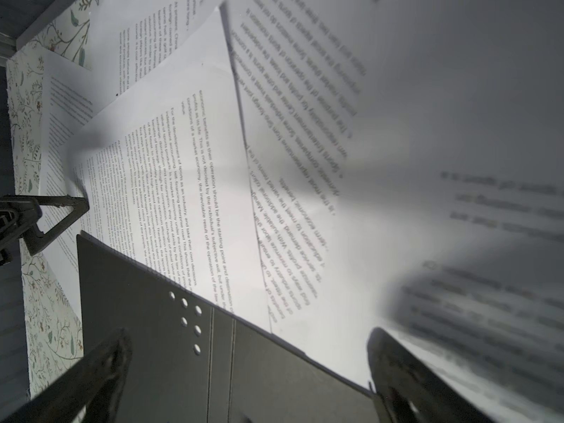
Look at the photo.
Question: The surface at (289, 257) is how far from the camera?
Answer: Estimated at 0.130 meters.

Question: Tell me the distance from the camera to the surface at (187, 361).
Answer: About 0.181 meters from the camera.

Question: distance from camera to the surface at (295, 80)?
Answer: 0.119 meters or so.

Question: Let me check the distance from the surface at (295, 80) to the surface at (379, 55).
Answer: Around 0.037 meters.

